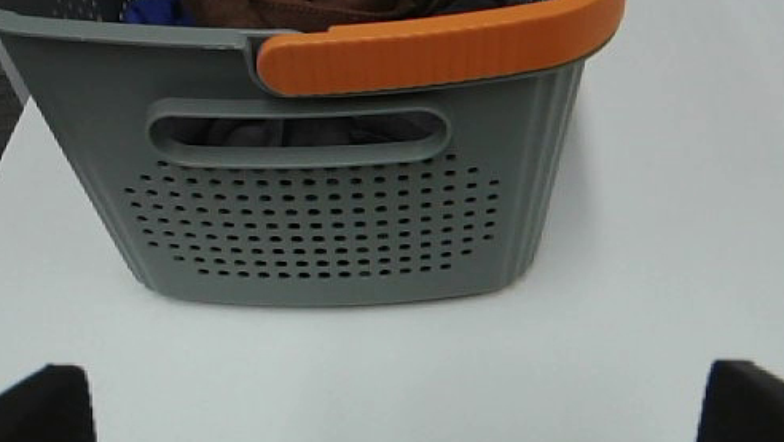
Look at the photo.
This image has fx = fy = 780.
Sideways distance, fingertips to the blue cloth near (158, 7)? No need to be exact.
Left 13 cm
To grab the grey basket near (321, 208), do I steer left or right?
Left
how far till the fingertips are even with the grey basket near (321, 208)
No need to be exact.
23 cm
